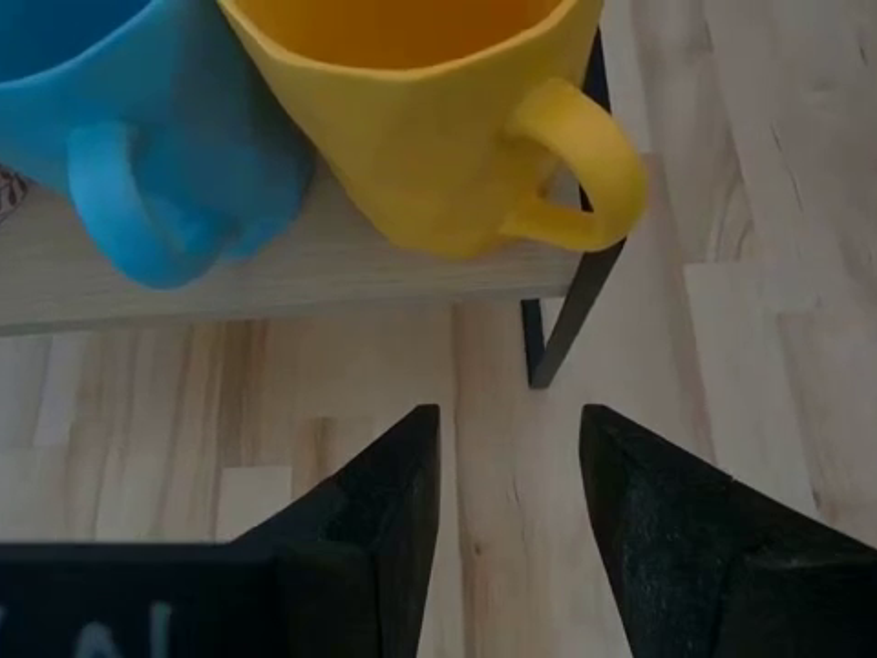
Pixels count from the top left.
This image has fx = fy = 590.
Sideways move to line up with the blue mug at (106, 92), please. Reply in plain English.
Measured left/right from the fingertips, the blue mug at (106, 92) sits 88 mm to the left.
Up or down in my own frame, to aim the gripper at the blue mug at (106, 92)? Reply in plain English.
In the gripper's own frame, pointing straight at the blue mug at (106, 92) requires the gripper to move up.
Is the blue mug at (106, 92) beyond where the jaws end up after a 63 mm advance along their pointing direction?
No.
